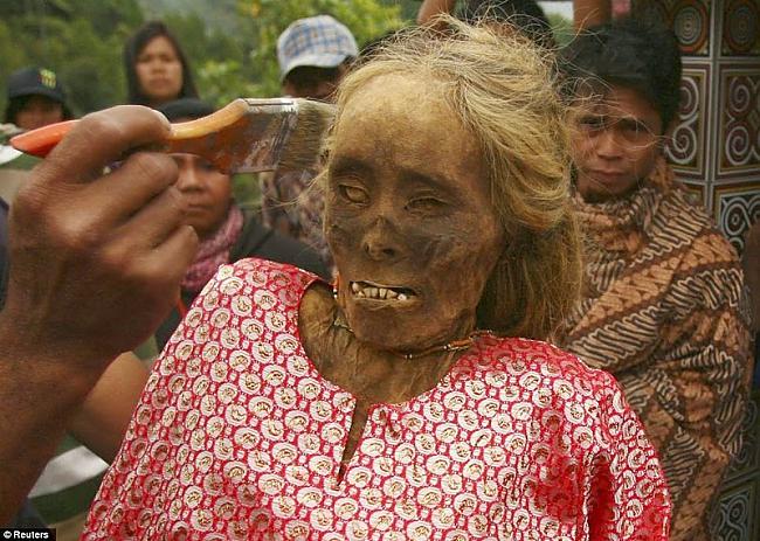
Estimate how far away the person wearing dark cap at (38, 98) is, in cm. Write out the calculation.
Endpoints: (3, 114), (73, 114)
Real size ≈ 31.0 cm
Size in pixels = 73 - 3 = 70 px
Focal length ≈ 1020 px
Depth = focal length * real size / size in pixels = 1020 * 31.0 / 70 = 451.7 cm
